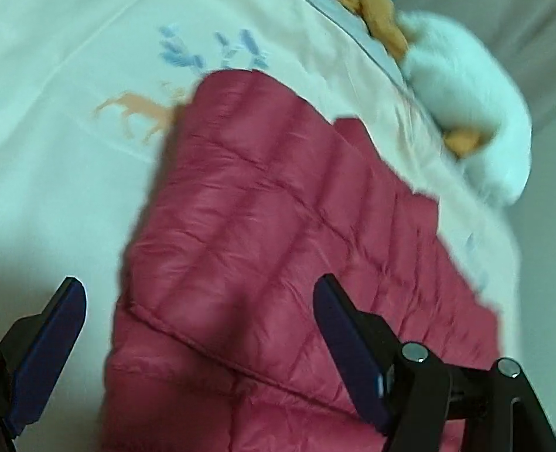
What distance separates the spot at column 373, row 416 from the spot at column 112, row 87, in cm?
Roughly 24.0 cm.
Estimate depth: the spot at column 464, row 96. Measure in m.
It's roughly 0.680 m from the lens.
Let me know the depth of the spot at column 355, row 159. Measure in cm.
About 23.9 cm from the camera.
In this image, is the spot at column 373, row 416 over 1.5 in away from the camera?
Yes
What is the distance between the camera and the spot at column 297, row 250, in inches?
Roughly 7.0 in.
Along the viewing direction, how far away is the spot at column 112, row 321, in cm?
Roughly 14.7 cm.
